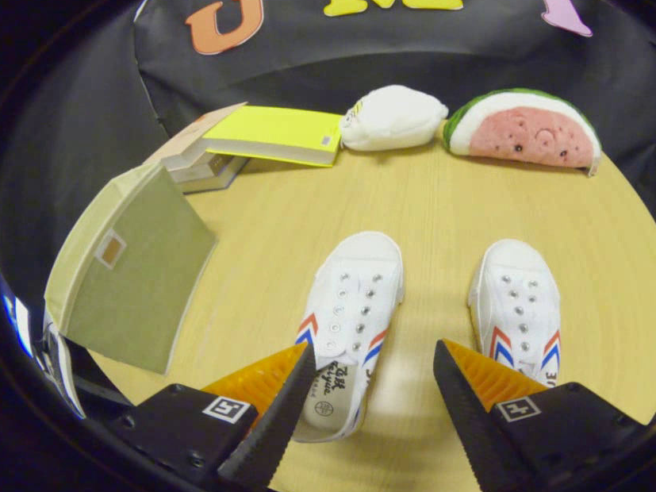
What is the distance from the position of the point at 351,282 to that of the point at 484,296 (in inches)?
4.42

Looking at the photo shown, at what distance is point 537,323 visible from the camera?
138mm

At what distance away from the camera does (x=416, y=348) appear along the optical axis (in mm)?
194

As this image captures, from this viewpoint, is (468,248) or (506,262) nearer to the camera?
(506,262)

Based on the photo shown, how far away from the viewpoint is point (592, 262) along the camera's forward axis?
17.0 cm

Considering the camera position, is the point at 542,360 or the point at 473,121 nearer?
the point at 542,360

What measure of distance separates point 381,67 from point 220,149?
1.453ft

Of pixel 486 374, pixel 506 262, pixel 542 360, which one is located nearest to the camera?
pixel 486 374

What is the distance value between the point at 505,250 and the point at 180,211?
15.51 inches

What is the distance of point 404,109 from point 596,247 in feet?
1.190

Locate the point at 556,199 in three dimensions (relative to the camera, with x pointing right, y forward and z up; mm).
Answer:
(315, 245, 76)

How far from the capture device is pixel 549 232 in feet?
0.719

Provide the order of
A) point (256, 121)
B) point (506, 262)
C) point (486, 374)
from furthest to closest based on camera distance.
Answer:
point (256, 121) > point (506, 262) > point (486, 374)

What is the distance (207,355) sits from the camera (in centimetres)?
25.2

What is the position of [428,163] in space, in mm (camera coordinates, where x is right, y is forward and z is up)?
(161, 377, 158)

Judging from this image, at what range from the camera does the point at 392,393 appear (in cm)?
17.3

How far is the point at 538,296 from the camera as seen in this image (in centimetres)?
15.1

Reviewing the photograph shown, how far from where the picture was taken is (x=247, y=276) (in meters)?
0.318

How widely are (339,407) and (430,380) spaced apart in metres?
0.081

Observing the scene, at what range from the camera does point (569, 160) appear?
0.242 m

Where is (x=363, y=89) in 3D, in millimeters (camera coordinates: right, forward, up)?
(69, 538, 464)

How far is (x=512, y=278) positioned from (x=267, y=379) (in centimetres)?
19.8

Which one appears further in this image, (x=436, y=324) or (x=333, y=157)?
(x=333, y=157)
